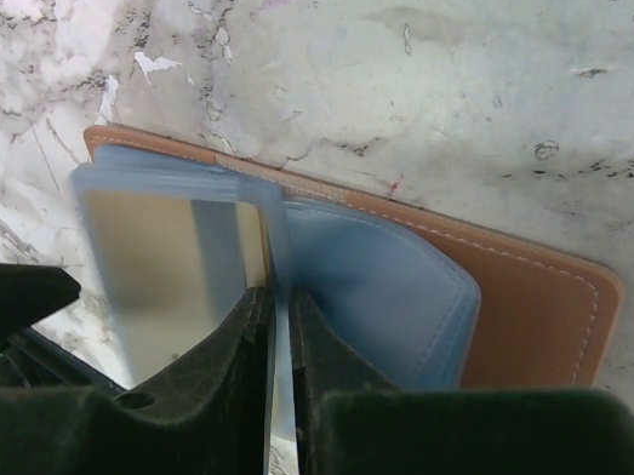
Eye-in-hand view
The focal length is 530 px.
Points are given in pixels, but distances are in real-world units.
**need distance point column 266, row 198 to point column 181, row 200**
2.7 cm

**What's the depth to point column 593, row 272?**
9.6 cm

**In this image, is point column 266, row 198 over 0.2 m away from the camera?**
nope

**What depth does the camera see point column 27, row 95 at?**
20.3 cm

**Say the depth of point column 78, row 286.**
16.0 cm

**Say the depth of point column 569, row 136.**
8.9 cm

